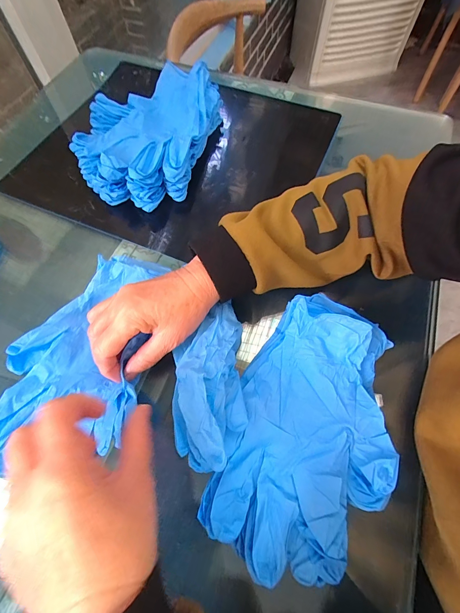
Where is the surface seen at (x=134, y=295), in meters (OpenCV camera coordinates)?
(-0.086, -0.010, 0.263)

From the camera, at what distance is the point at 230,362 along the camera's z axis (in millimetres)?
272

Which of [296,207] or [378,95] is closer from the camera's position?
[296,207]

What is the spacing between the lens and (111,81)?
1.836 ft

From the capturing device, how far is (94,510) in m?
0.154

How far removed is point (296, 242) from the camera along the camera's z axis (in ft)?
0.974

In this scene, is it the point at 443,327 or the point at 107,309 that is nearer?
the point at 107,309

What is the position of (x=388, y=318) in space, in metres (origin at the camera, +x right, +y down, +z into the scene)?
(0.209, 0.016, 0.385)

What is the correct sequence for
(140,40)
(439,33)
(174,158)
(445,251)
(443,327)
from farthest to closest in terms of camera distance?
(439,33)
(140,40)
(443,327)
(174,158)
(445,251)

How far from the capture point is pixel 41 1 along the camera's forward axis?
532 mm

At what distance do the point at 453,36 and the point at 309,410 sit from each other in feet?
8.107

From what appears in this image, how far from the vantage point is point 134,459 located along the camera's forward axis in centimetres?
19.6

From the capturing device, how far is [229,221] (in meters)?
0.304

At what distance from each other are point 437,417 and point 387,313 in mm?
157

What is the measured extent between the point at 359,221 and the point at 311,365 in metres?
0.152

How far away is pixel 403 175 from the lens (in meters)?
0.275

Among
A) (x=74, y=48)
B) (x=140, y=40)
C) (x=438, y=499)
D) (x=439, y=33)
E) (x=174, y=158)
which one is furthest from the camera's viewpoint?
(x=439, y=33)

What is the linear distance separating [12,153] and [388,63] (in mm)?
2236

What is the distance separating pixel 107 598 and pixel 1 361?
0.727m

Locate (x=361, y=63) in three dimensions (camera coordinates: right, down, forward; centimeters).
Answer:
(75.3, -138.8, 167.1)

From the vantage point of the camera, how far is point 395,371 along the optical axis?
37.3 centimetres

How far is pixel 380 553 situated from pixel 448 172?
366 mm

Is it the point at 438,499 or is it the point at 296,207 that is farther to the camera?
the point at 296,207
